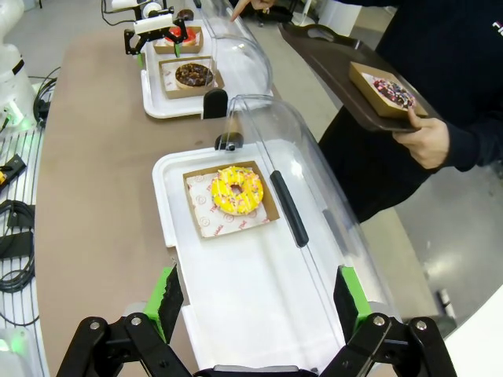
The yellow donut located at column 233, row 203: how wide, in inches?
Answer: Maybe 3.6 in.
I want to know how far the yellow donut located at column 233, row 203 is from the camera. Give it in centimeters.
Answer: Somewhere near 49.0 cm.
